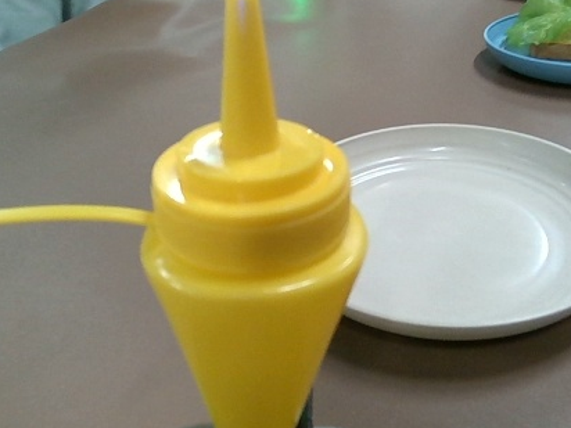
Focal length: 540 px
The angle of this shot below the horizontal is 34 degrees.
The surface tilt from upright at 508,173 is 72 degrees.
